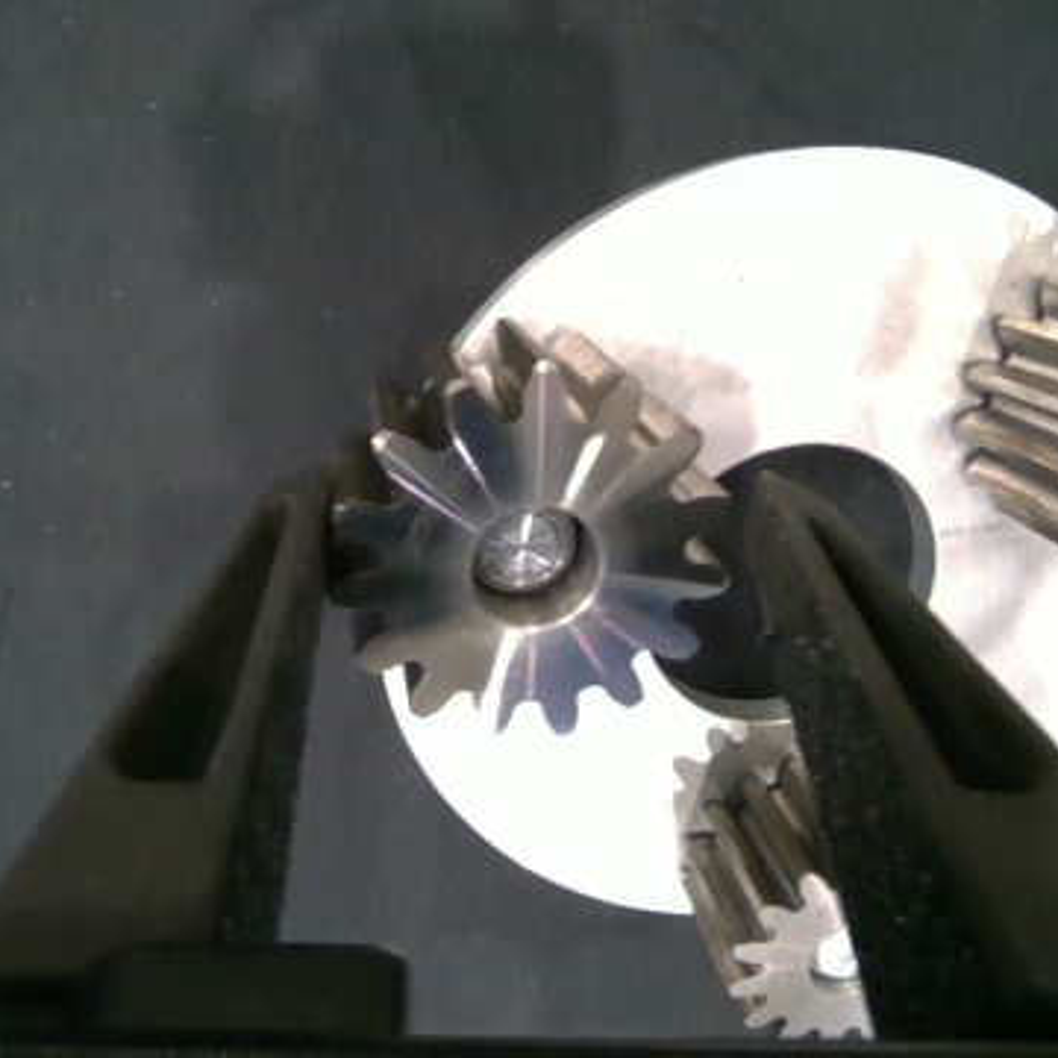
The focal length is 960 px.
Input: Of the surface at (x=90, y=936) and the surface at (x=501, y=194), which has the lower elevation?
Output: The surface at (x=501, y=194)
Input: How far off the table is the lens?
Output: About 5.8 inches
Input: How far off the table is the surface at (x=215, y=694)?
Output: About 2.7 inches
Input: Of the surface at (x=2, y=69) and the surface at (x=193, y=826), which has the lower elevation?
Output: The surface at (x=2, y=69)
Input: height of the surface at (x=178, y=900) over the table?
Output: About 3.6 inches
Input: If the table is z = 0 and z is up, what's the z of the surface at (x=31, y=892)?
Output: About 3.6 inches
